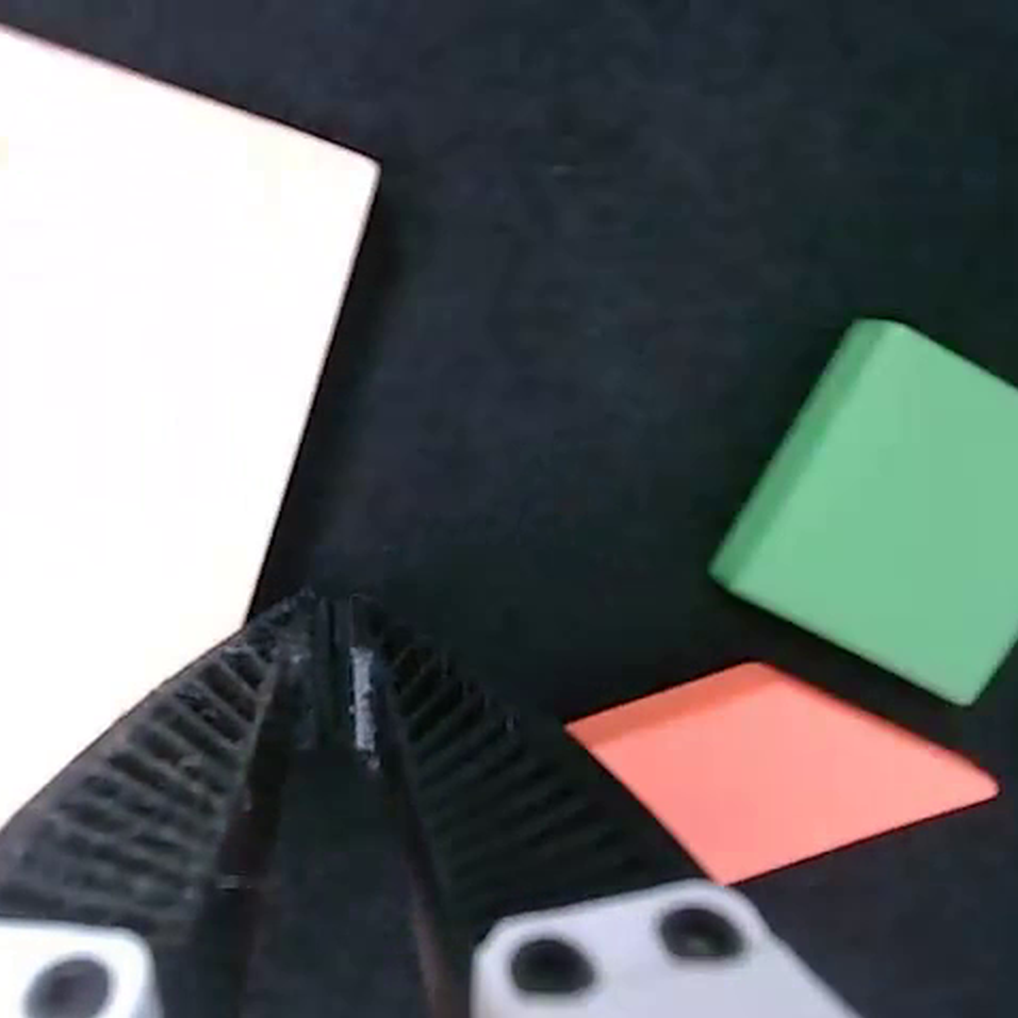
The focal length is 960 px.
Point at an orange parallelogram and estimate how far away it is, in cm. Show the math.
Pixel: (780, 763)
Opposite edges: (751, 663), (815, 857)
Span in pixels = sqrt((815 - 751)^2 + (857 - 663)^2) = 204 px
Physical span ≈ 2.6 cm
Depth = focal length * physical span / span in pixels = 960 * 2.6 / 204 = 12.2 cm
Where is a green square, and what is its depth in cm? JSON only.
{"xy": [910, 512], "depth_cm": 11.4}
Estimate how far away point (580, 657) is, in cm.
12.5
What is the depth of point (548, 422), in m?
0.117
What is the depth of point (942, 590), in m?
0.117
